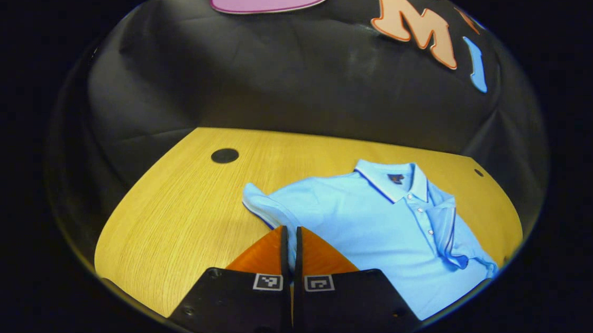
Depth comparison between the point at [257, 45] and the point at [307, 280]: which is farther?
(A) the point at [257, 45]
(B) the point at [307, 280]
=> A
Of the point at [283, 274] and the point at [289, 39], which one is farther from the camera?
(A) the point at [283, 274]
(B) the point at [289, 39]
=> B
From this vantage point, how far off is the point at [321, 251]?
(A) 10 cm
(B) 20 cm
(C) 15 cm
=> A
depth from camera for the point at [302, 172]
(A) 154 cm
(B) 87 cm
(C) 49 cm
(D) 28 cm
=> D
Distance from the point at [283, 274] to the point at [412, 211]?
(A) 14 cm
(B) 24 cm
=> B
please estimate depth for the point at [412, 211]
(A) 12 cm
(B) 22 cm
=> B
